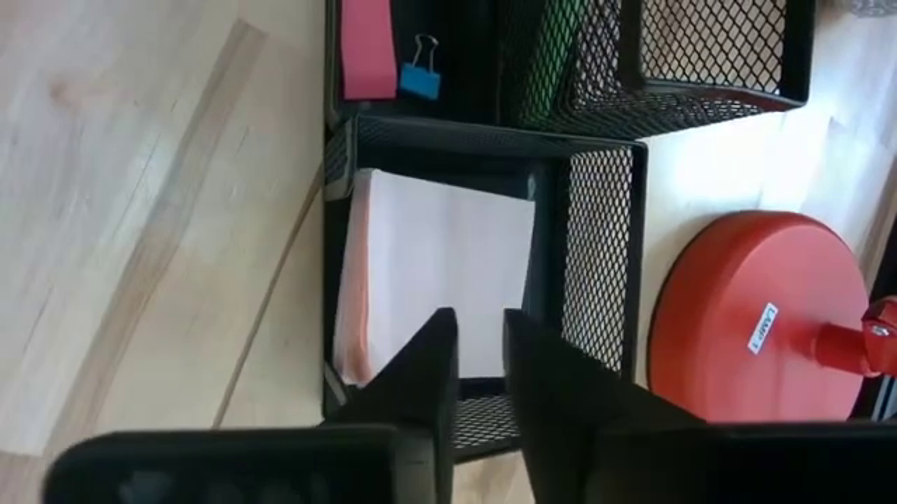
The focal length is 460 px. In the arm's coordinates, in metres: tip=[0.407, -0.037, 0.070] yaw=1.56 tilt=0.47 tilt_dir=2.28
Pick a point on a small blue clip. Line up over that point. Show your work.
Small blue clip: pixel (418, 79)
Spot straight below the gripper: (421, 295)
Gap right in the picture ≈ 0.003 m
Gap up in the picture ≈ 0.078 m
Picture right, in the arm's axes = (cos(yaw), sin(yaw)) = (cos(1.56), sin(1.56)) = (0.011, 1.000)
Picture up, in the arm's axes = (-sin(yaw), cos(yaw)) = (-1.000, 0.011)
Move = gap right × picture right + gap up × picture up = 0.003 × (0.011, 1.000) + 0.078 × (-1.000, 0.011) = (-0.078, 0.004) m
New position = tip + move = (0.407, -0.037) + (-0.078, 0.004) = (0.329, -0.033) m
Distance to move = √((-0.078)² + 0.004²) = 0.078 m
Lined up before the move (within 0.02 m)? 0.078 ≥ 0.02, so no
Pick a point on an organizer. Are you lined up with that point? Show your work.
Organizer: pixel (627, 69)
Spot straight below the gripper: (421, 295)
Gap right in the picture ≈ 0.029 m
Gap up in the picture ≈ 0.060 m
Picture right, in the arm's axes = (cos(yaw), sin(yaw)) = (cos(1.56), sin(1.56)) = (0.011, 1.000)
Picture up, in the arm's axes = (-sin(yaw), cos(yaw)) = (-1.000, 0.011)
Move = gap right × picture right + gap up × picture up = 0.029 × (0.011, 1.000) + 0.060 × (-1.000, 0.011) = (-0.060, 0.030) m
New position = tip + move = (0.407, -0.037) + (-0.060, 0.030) = (0.347, -0.007) m
Distance to move = √((-0.060)² + 0.030²) = 0.067 m
Lined up (within 0.02 m)? 0.067 ≥ 0.02, so no
